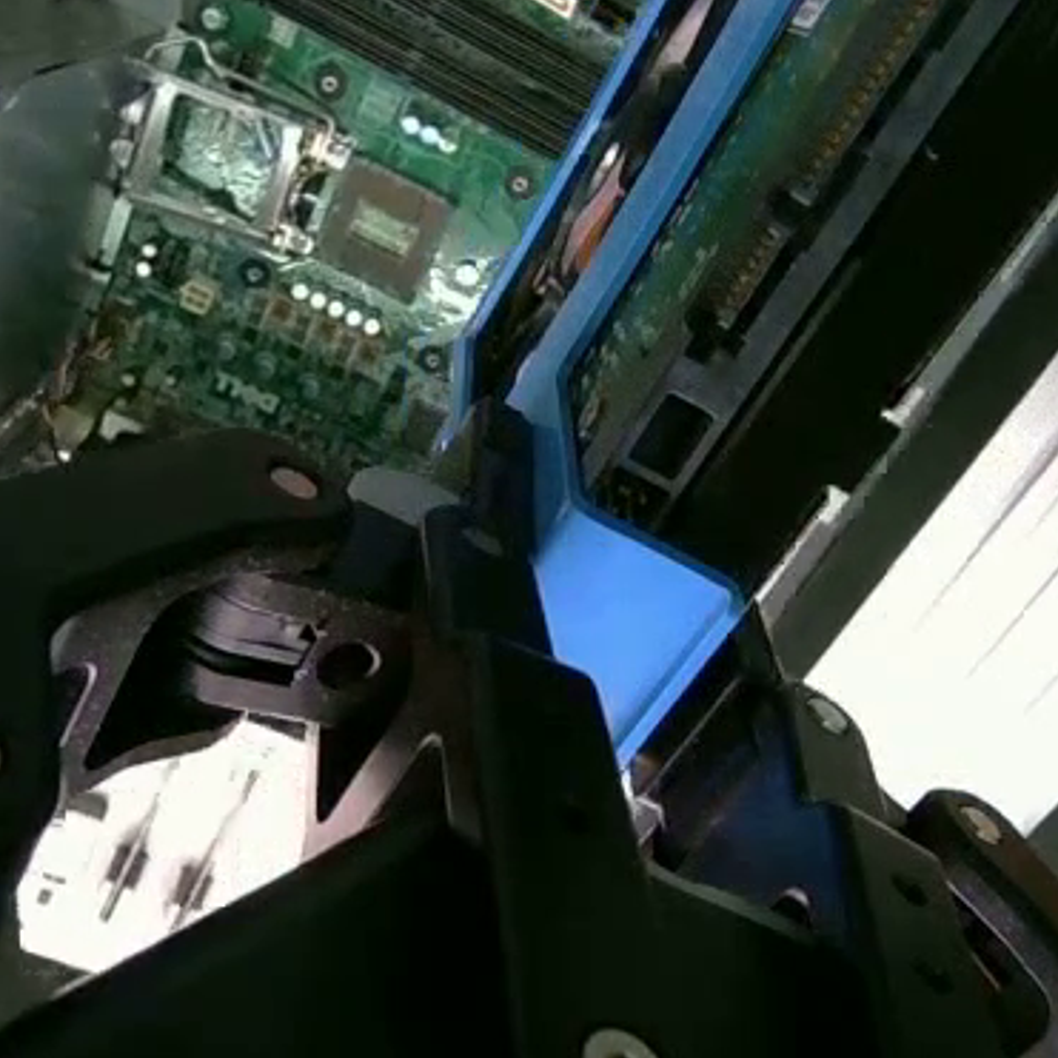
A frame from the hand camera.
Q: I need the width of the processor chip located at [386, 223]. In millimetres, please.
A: roughly 40 mm
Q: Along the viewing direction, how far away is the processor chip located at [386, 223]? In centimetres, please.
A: roughly 41.6 cm
